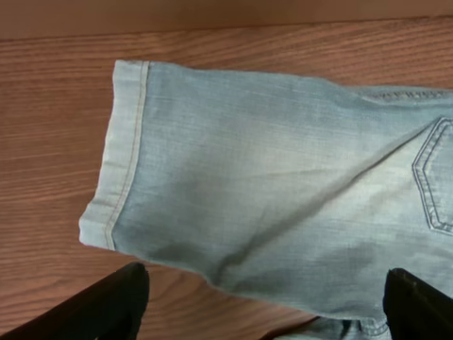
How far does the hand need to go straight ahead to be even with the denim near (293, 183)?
Estimated 0.208 m.

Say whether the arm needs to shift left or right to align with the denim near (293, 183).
Easy: right.

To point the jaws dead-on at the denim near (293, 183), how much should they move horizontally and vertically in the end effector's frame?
It's 0.026 m to the right and 0.079 m down.

